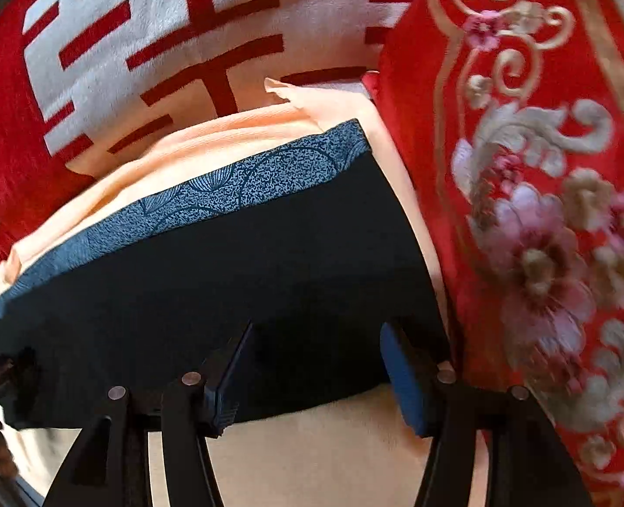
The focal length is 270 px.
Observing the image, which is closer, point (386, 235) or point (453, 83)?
point (453, 83)

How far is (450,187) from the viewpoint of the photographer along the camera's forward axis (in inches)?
4.15

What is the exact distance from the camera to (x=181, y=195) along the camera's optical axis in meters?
0.160

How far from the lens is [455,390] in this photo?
0.212 ft

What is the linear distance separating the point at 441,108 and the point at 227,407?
0.147 metres

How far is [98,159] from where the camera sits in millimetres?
192

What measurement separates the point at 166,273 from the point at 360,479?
0.162 metres

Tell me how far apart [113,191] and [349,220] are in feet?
0.744

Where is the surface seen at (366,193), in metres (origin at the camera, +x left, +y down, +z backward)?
(-0.030, -0.033, -0.144)

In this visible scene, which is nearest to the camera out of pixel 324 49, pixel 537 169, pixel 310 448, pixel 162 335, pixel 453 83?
pixel 537 169

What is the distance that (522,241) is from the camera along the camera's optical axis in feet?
0.221

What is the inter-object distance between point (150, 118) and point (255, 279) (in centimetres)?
17.5

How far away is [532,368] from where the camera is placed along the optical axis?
6.3 cm

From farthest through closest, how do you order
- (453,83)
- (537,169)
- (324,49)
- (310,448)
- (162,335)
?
1. (324,49)
2. (162,335)
3. (310,448)
4. (453,83)
5. (537,169)

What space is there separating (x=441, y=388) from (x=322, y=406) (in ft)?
0.234

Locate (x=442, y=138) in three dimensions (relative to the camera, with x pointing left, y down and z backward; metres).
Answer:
(-0.060, -0.053, -0.105)

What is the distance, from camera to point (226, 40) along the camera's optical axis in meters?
0.138

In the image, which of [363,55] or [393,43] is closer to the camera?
[393,43]

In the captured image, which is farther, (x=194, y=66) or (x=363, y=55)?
(x=363, y=55)

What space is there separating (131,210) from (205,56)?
0.406ft

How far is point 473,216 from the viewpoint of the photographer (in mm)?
92

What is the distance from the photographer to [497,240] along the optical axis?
80mm

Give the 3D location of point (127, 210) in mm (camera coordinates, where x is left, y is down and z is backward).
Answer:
(134, -32, -160)
